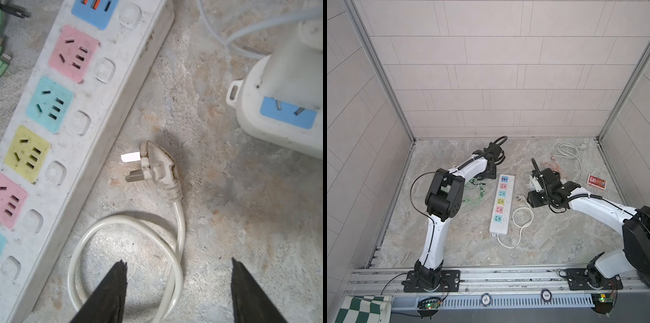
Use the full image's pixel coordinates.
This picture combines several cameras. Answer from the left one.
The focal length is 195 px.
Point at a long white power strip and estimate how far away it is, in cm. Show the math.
Location: (119, 63)
Edge pixels: (8, 125), (101, 168)
Apparent size = √((101 - 8)² + (168 - 125)²) = 102 px
True size ≈ 8.3 cm
Distance = focal length × true size / apparent size = 195 × 8.3 / 102 = 15.9 cm
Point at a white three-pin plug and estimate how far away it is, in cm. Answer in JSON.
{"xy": [157, 170], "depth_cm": 14.7}
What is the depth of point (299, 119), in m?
0.13
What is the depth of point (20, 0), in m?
0.20
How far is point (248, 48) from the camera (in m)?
0.16
